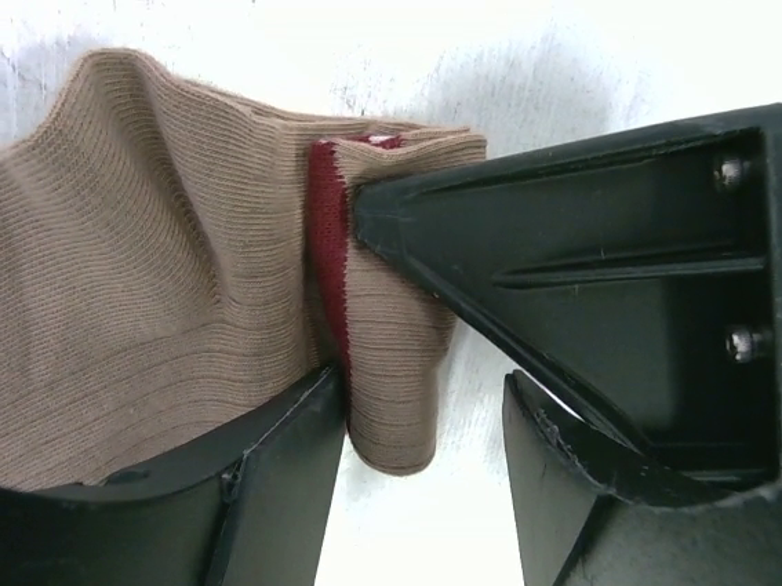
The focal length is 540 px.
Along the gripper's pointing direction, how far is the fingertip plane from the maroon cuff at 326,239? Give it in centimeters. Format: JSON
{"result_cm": 0.7}
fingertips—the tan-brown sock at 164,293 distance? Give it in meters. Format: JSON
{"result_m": 0.068}
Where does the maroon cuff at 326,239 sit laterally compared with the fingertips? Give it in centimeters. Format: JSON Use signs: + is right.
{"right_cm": -2.0}
